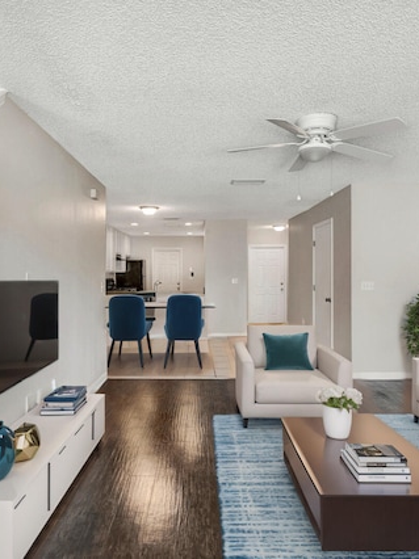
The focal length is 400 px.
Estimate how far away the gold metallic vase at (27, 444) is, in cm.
206.2
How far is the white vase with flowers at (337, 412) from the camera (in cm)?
250.2
